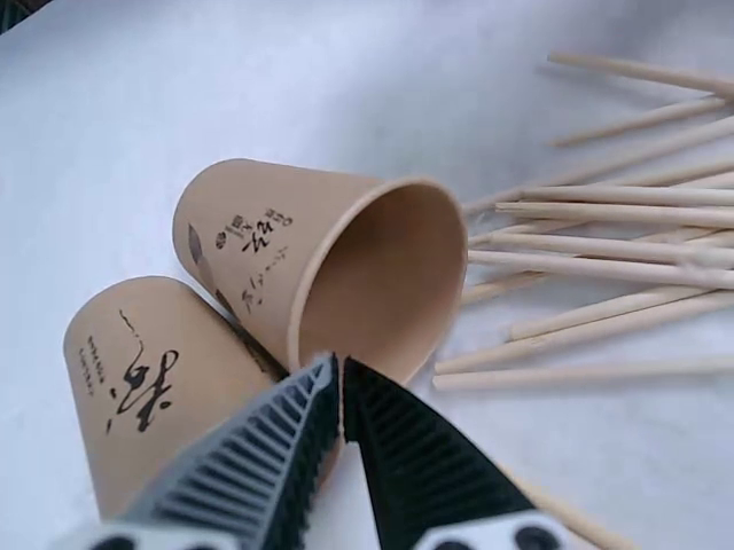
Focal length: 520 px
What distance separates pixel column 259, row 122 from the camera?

About 268 mm.

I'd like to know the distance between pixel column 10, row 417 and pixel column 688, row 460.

About 285 mm.

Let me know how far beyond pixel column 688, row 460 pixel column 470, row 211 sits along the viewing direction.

About 53 mm.

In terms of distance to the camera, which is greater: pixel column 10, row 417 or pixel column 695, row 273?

Pixel column 10, row 417.

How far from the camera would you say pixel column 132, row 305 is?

About 173 mm.

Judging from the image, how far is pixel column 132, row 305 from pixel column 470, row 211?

About 128 mm.

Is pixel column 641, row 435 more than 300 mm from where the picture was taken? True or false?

False.

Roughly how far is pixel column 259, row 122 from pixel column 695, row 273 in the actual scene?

About 206 mm.

